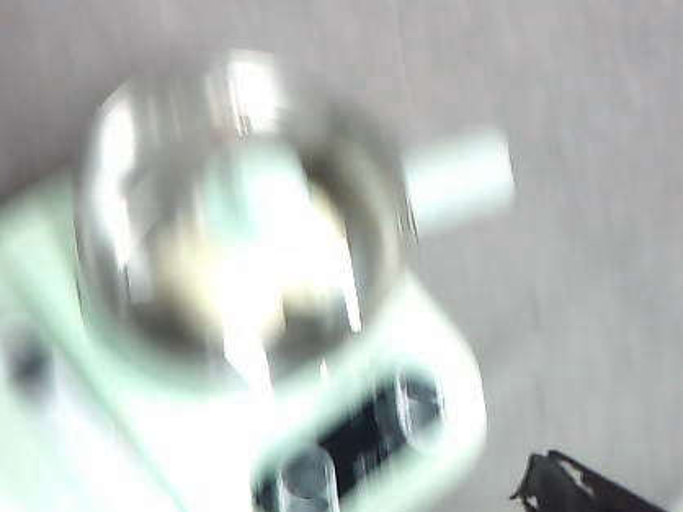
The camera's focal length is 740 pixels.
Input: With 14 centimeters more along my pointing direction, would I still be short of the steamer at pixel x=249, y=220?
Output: Yes.
